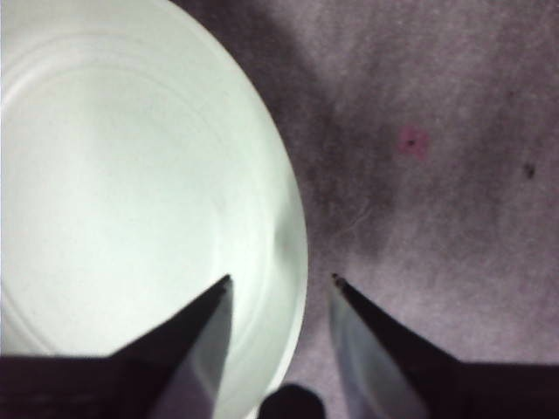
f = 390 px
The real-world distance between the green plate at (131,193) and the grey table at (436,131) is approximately 13 cm.
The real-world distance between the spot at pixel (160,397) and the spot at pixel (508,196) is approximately 12 cm.
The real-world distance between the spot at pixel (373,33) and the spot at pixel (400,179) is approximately 5 cm.
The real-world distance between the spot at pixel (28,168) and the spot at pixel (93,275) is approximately 6 cm.
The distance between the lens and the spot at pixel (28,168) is 20 cm.
